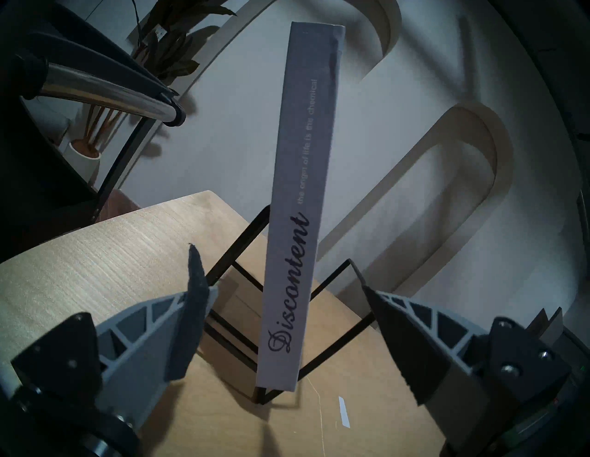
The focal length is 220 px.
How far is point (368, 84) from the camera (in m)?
1.189
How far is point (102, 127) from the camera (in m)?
1.111
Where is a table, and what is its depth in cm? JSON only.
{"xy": [95, 256], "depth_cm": 17.5}
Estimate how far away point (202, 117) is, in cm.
139.4
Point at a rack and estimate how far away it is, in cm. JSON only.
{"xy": [246, 238], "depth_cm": 16.1}
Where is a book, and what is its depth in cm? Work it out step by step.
Pixel: (300, 204)
Endpoints: (270, 203), (322, 209)
Size in the image = sqrt((322 - 270)**2 + (209 - 203)**2) = 52 px
Real size ~ 2.9 cm
Distance from the camera = focal length * real size / size in the image = 220 * 2.9 / 52 = 12.3 cm
